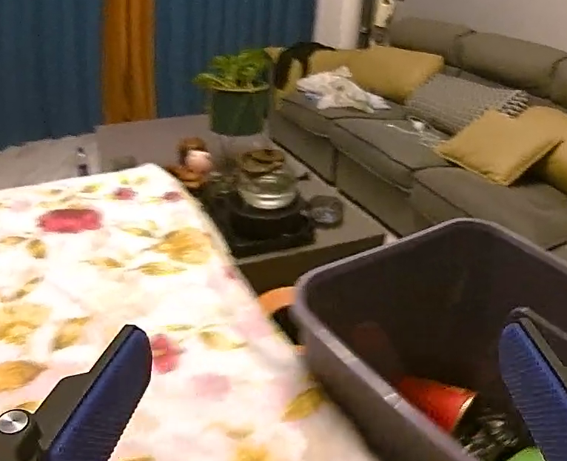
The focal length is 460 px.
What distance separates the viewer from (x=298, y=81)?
2563 millimetres

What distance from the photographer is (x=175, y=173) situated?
134.9cm

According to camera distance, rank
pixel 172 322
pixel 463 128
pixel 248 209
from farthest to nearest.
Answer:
pixel 463 128 > pixel 248 209 > pixel 172 322

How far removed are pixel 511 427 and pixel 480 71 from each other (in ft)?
7.324

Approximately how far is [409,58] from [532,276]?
2455 mm

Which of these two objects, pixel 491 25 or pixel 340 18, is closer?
pixel 491 25

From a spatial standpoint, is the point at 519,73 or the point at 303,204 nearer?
the point at 303,204

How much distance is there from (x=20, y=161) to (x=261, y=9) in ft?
6.654

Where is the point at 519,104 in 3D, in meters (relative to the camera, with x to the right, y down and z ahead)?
(1.071, -0.569, 1.803)

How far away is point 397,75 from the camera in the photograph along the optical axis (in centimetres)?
246.6

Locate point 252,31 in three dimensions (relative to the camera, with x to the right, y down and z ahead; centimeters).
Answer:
(-25.1, -147.6, 313.9)

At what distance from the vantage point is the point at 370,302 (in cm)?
34.1

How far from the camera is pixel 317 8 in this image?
3.139m

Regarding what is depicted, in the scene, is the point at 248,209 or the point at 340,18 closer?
the point at 248,209

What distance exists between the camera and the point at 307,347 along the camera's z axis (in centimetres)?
27.2

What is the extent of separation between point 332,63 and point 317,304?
2702 millimetres

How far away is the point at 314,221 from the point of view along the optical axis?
1153 millimetres

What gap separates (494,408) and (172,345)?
31.4 centimetres

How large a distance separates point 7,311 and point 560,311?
0.469m

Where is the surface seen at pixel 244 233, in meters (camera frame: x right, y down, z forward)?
(-0.093, 0.006, 1.073)

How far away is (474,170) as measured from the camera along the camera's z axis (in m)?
1.610

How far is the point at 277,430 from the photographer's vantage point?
249mm

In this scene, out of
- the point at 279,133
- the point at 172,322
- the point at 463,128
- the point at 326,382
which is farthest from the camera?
the point at 279,133
